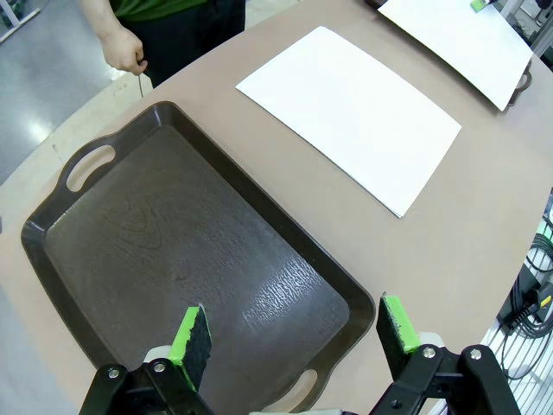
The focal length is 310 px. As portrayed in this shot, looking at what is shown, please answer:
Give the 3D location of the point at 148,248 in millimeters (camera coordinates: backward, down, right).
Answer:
(-353, 44, -152)

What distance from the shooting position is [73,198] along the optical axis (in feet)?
1.194

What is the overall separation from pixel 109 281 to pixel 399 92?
49.8cm

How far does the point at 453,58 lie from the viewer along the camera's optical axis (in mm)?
459

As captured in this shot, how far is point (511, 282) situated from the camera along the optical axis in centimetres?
36.6

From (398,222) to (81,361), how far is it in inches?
17.54

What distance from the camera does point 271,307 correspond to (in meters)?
0.341

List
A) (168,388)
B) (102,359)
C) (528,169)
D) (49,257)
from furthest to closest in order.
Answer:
(528,169)
(49,257)
(102,359)
(168,388)

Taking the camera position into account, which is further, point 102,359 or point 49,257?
point 49,257

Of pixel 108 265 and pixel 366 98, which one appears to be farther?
pixel 366 98

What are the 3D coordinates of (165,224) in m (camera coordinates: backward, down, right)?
(-0.363, 0.016, -0.132)

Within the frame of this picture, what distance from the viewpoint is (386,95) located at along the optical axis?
445mm

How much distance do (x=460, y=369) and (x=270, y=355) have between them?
10.73 inches

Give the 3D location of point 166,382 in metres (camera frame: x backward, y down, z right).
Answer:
(-0.081, 0.052, -0.033)

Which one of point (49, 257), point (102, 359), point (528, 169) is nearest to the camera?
point (102, 359)

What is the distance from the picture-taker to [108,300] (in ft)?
1.082

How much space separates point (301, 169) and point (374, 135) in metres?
0.122

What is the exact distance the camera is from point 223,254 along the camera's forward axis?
0.356 meters

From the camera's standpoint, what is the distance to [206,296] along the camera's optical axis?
1.116ft

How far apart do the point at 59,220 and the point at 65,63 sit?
182.4cm

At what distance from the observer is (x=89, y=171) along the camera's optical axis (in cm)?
37.8

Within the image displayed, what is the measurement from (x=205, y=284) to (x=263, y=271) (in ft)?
0.224

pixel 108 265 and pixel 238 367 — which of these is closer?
pixel 238 367
